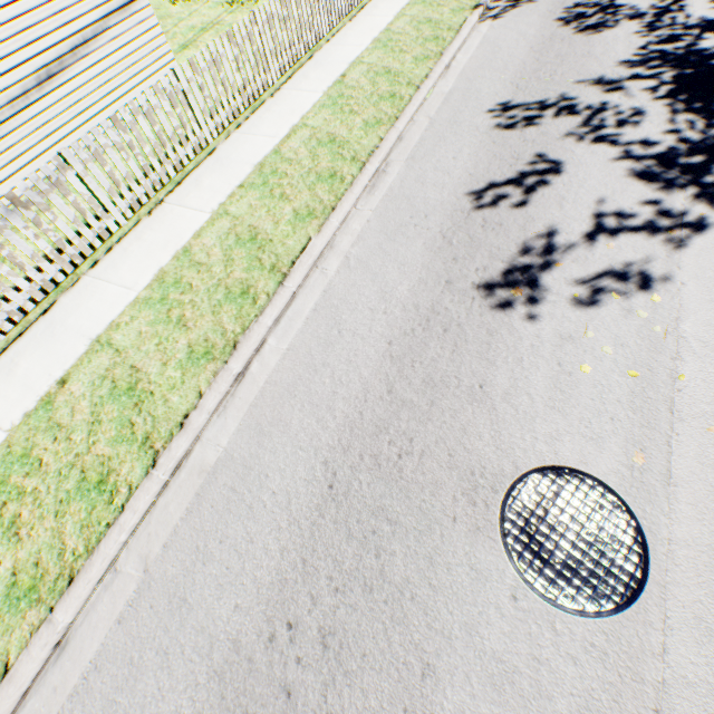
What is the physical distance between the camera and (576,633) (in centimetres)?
271

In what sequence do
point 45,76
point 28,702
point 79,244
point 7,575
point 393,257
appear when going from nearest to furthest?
point 28,702
point 7,575
point 393,257
point 79,244
point 45,76

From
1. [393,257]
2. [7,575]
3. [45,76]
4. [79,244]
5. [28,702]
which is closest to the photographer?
[28,702]

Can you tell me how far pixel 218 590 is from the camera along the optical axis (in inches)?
124

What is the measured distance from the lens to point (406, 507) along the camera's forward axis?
3305 millimetres

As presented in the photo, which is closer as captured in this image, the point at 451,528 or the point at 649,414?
the point at 451,528

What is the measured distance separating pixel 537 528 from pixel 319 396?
7.92ft

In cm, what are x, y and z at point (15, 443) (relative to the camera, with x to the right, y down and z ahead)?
(-388, 98, 405)

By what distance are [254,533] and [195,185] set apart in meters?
5.87

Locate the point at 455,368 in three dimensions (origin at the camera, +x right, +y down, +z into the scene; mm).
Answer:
(1098, 130, 3969)

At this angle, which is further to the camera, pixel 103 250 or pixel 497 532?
pixel 103 250

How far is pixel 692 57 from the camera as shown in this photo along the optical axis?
665cm

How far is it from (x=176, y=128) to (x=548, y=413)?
7473 millimetres

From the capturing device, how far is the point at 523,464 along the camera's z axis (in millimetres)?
3365

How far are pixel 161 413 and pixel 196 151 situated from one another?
5492 millimetres

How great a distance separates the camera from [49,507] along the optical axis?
3.62 m

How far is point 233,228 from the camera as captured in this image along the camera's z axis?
557 cm

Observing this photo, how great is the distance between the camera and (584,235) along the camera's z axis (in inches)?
186

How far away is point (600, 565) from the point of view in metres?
2.90

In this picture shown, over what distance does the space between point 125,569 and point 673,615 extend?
4598 mm

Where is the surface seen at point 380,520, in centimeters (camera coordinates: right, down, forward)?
(22, 150, 328)

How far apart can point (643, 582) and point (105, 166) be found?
324 inches

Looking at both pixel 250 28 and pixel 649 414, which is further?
pixel 250 28
